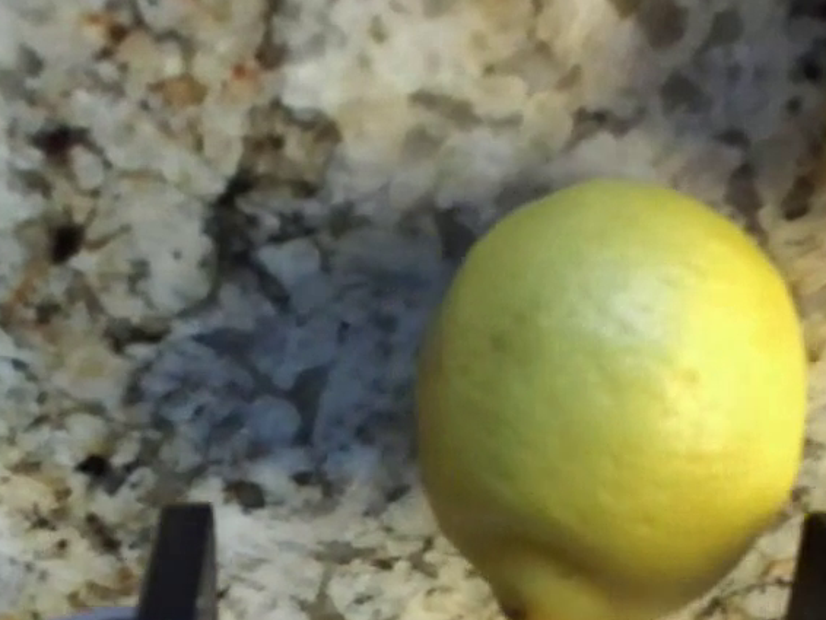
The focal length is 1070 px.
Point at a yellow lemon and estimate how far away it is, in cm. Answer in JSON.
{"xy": [610, 358], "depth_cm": 13.9}
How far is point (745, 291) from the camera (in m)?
0.145
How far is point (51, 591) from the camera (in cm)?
22.7
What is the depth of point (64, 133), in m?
0.175
